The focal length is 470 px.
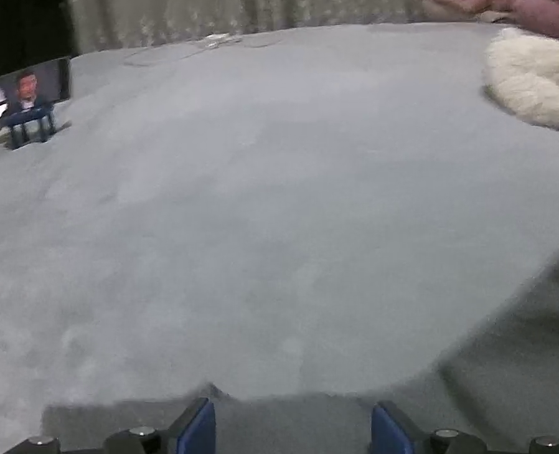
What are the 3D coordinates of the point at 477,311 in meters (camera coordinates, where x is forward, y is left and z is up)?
(0.232, -0.108, -0.043)

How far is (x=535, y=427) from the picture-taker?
0.125 m

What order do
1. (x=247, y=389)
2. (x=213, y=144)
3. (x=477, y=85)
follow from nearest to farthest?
(x=247, y=389) < (x=213, y=144) < (x=477, y=85)

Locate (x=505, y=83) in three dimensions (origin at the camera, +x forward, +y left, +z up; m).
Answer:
(0.543, -0.296, 0.201)

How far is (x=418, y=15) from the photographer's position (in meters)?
2.262

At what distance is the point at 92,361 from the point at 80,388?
19 millimetres

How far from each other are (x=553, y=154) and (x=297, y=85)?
0.397 m

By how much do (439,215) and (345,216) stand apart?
68mm

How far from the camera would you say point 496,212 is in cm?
32.0

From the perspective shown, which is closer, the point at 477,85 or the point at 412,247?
the point at 412,247

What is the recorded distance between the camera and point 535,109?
0.495 m

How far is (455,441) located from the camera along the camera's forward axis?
0.085m

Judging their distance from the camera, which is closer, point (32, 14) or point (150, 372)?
point (150, 372)

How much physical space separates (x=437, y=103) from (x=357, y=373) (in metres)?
0.465

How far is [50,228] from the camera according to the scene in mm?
363

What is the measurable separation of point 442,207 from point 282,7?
2100 millimetres

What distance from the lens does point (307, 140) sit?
0.469m

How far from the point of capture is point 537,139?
0.450 metres

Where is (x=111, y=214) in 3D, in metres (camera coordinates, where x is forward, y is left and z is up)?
(0.372, 0.141, 0.014)

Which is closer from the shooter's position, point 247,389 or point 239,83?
point 247,389

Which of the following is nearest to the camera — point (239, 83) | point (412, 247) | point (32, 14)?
point (412, 247)

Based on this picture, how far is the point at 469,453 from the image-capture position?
0.078 metres

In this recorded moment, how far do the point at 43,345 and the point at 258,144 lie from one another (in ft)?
0.993
